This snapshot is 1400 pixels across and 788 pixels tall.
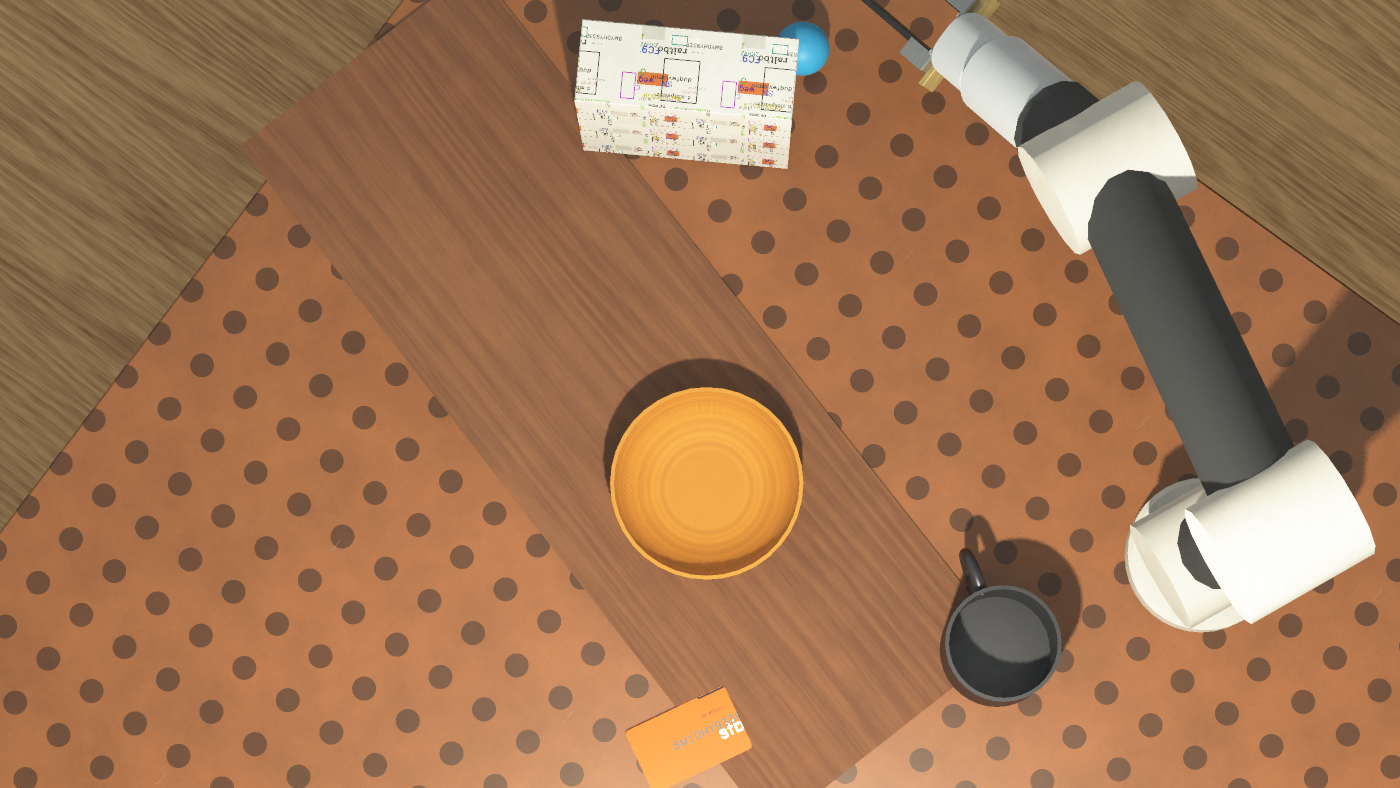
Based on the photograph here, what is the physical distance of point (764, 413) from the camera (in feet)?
11.286

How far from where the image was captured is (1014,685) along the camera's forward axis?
3449 mm

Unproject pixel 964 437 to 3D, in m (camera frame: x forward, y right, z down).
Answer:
(3.479, 0.209, 0.034)

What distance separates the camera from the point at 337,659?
3462mm

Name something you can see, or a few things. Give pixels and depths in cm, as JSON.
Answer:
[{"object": "card", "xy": [689, 739], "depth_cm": 344.9}, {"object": "mug", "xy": [998, 641], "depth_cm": 345.3}]

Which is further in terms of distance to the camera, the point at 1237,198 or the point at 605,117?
the point at 1237,198

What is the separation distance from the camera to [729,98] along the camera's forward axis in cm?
328.9

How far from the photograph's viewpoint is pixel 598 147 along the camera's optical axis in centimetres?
348.5

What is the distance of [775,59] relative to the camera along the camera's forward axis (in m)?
3.292

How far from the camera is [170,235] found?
14.265ft

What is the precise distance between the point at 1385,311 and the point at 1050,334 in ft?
3.063

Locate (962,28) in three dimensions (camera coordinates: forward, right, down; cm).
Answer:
(331.5, 19.8, -27.5)

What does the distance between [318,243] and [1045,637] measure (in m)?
0.655

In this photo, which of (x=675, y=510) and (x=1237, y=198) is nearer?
(x=675, y=510)

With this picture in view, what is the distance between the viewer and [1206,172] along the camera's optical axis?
4.350 m

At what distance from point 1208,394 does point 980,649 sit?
0.455m

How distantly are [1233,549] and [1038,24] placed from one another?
1.450m
